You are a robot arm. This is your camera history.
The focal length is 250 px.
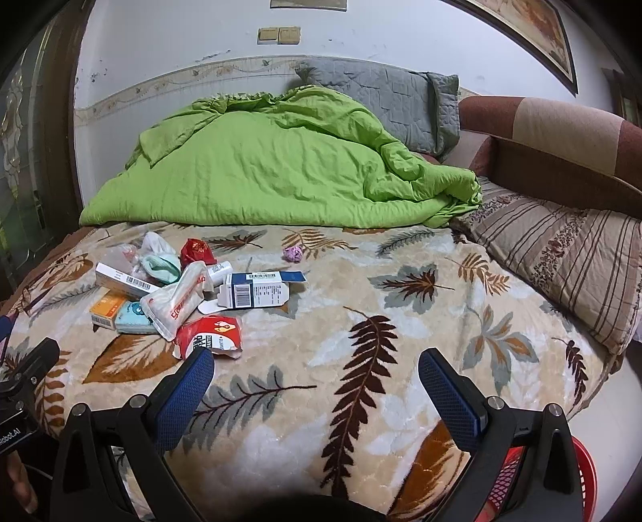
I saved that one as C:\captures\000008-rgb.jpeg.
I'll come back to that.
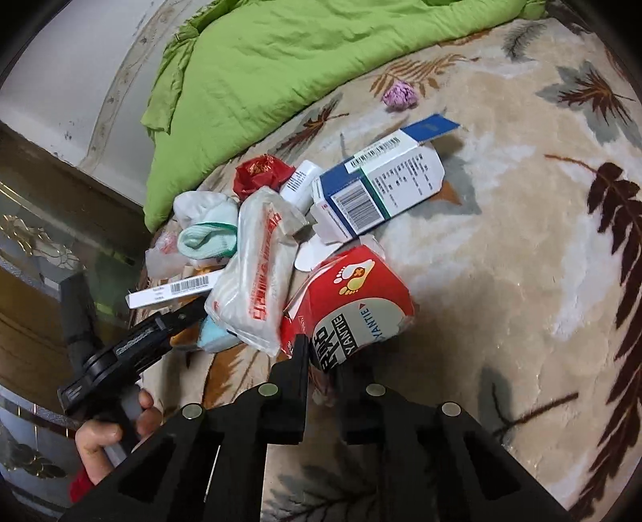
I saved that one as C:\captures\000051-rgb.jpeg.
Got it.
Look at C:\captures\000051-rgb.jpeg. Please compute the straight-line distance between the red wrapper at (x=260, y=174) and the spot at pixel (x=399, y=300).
219 millimetres
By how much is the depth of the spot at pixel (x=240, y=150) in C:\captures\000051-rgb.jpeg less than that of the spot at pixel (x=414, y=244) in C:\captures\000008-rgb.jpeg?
97 millimetres
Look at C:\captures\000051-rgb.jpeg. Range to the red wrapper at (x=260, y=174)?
259 millimetres
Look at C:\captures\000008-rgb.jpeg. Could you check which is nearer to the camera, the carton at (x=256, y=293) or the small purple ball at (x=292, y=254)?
the carton
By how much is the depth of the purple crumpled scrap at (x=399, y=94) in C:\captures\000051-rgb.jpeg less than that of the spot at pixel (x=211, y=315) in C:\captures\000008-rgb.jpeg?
110 millimetres
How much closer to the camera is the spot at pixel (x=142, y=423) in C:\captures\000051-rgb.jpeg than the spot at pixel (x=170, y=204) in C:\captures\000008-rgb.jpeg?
428 millimetres
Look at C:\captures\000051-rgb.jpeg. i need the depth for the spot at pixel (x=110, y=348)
122 millimetres
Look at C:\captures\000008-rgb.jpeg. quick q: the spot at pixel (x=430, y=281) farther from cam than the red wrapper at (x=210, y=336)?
yes
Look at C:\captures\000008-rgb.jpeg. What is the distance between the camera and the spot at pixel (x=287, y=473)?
139 millimetres
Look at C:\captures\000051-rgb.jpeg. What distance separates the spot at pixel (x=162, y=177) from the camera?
510 millimetres
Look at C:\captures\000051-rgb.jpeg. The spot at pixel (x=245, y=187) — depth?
242 millimetres
